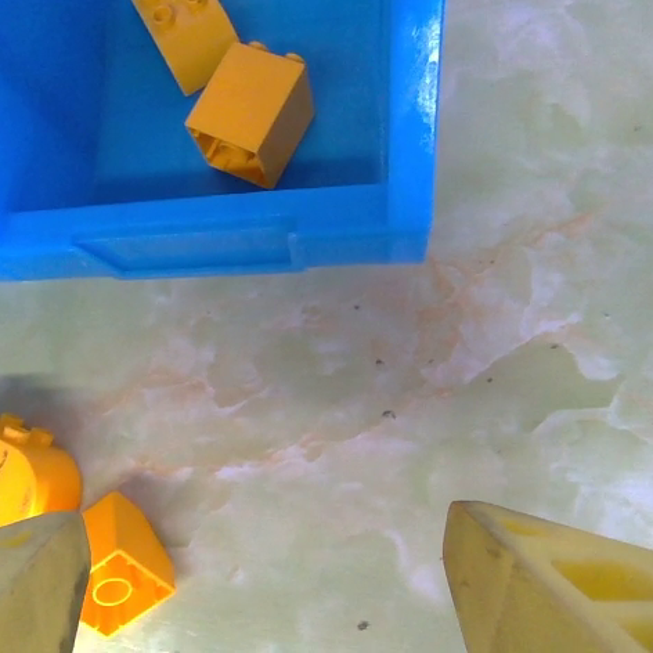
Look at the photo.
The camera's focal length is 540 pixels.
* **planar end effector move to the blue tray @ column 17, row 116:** 8.7 centimetres left, 5.9 centimetres up
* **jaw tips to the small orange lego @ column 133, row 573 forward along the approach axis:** 6.4 centimetres
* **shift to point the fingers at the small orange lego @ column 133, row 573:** 4.4 centimetres left, 8.6 centimetres down
